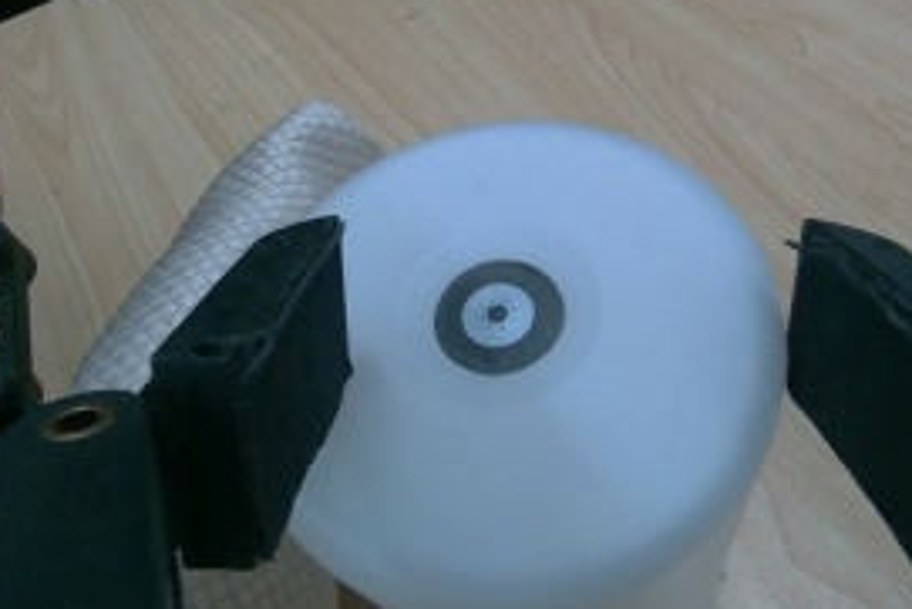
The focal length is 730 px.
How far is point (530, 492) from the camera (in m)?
0.083
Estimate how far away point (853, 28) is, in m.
0.317
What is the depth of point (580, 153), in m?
0.112
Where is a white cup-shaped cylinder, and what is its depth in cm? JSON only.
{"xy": [536, 466], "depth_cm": 8.4}
